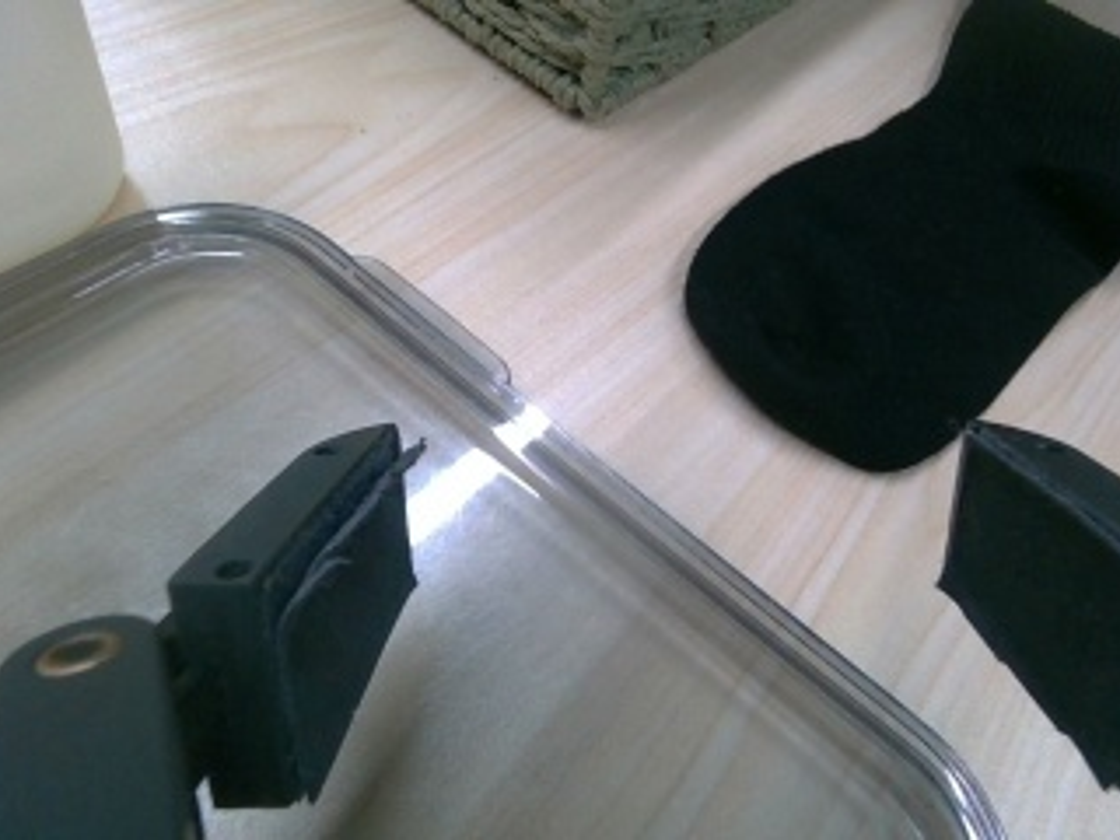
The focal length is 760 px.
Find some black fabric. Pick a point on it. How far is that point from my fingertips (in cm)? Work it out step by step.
Where the fingertips would meet: pixel (675, 463), depth ≈ 11.2 cm
Black fabric: pixel (890, 271), depth ≈ 19.9 cm
Forward = object depth - fingertip depth = 19.9 - 11.2 = 8.7 cm
Right of the fingertips ≈ 6.5 cm
Down from the fingertips ≈ -4.5 cm
Total distance = √(forward² + right² + down²) = √(8.7² + 6.5² + (-4.5)²) = 11.8 cm
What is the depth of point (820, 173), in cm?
21.4
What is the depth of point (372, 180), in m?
0.179
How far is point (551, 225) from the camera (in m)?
0.184
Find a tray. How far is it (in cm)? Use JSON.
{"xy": [607, 701], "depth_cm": 12.8}
